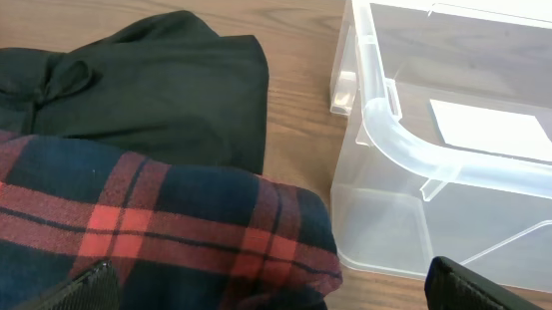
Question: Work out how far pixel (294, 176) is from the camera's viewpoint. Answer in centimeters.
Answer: 28.2 centimeters

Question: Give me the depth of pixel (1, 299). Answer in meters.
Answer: 0.148 meters

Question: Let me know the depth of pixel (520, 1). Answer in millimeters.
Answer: 541 millimeters

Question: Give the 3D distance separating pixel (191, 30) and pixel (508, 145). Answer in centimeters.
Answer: 35.1 centimeters

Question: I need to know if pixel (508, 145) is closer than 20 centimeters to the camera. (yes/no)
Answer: no

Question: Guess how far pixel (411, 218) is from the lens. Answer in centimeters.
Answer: 17.6 centimeters

